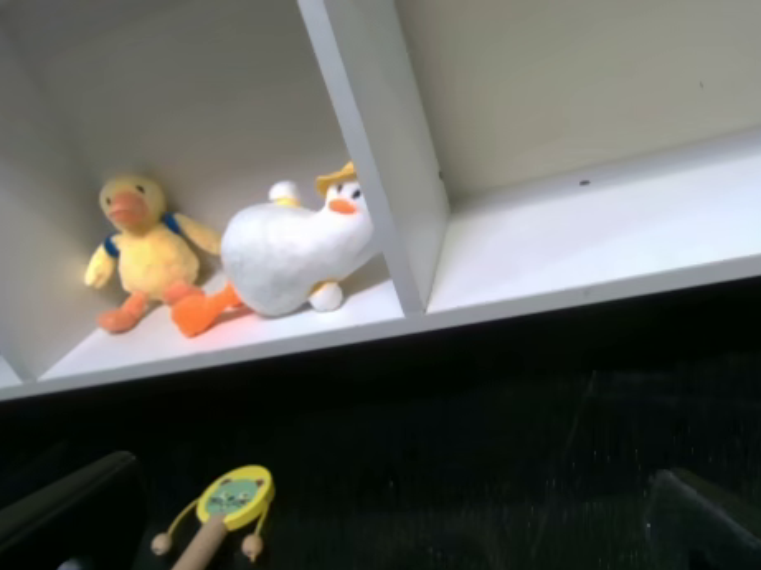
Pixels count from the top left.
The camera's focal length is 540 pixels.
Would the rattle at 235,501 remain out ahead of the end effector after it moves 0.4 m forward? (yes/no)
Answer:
no
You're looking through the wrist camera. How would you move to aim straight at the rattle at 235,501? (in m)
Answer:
0.110 m to the left, 0.198 m down
